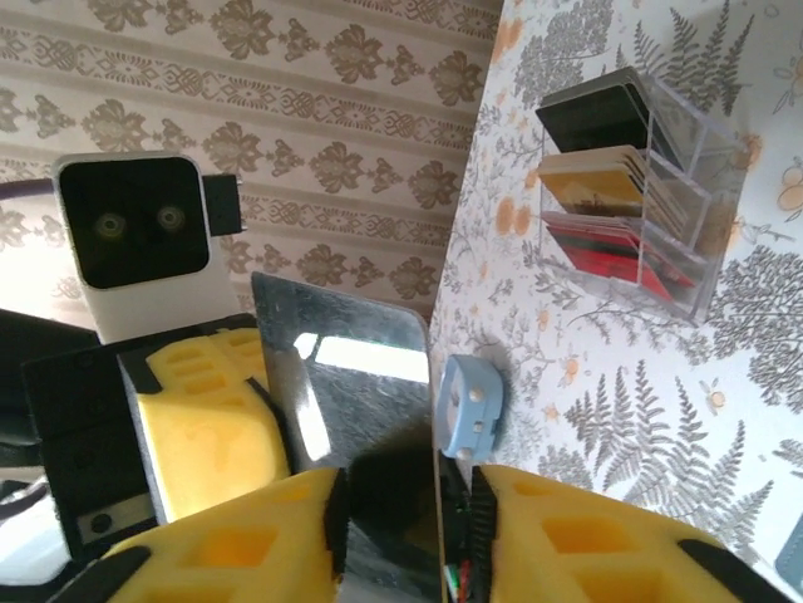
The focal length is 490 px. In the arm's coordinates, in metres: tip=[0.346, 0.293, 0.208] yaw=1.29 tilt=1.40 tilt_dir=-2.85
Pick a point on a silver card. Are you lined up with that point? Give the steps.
Silver card: pixel (364, 366)
Going straight down, the gripper lands: right of the image
Error right in the image ≈ 0.022 m (as if seen from straight overhead; perspective puts the point's pixel left of the landing spot)
Error up in the image ≈ 0.015 m
Image right, in the arm's axes = (cos(yaw), sin(yaw)) = (cos(1.29), sin(1.29)) = (0.277, 0.961)
Image up, in the arm's axes = (-sin(yaw), cos(yaw)) = (-0.961, 0.277)
Move = error right × image right + error up × image up = 0.022 × (0.277, 0.961) + 0.015 × (-0.961, 0.277) = (-0.008, 0.025) m
New position = tip + move = (0.346, 0.293) + (-0.008, 0.025) = (0.338, 0.318) m
Distance to move = √((-0.008)² + 0.025²) = 0.026 m
Lined up (within 0.02 m)? 0.026 ≥ 0.02, so no
